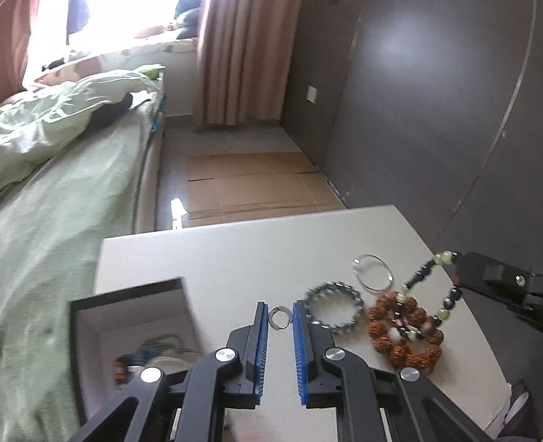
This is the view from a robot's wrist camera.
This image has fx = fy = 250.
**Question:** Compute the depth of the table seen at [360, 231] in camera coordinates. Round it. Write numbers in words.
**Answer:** Thirty-three centimetres.

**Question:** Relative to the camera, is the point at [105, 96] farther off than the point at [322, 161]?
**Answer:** Nope.

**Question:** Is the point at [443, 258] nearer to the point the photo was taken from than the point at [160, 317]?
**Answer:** Yep.

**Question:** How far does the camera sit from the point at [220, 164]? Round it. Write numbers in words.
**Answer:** One hundred twenty-five centimetres.

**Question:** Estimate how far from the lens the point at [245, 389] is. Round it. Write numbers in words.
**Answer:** Six centimetres.

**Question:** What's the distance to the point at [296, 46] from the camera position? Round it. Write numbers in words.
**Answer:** One hundred twenty-nine centimetres.

